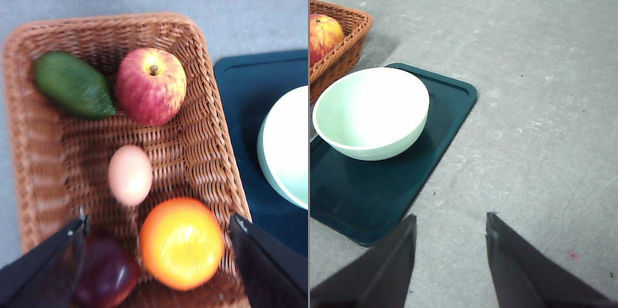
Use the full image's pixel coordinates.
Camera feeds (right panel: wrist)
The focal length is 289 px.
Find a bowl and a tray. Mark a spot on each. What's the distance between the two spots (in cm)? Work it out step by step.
Bowl: at (372, 112), depth ~ 38.7 cm
Tray: at (368, 193), depth ~ 33.9 cm
Offset in the image plane ~ 10.2 cm
Depth offset = 38.7 - 33.9 = 4.8 cm
Straight-line distance = sqrt(offset in the image plane**2 + depth offset**2) = sqrt(10.2**2 + 4.8**2) = 11.3 cm
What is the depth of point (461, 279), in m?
0.284
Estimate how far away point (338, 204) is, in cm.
33.2
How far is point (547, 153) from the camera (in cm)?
36.6
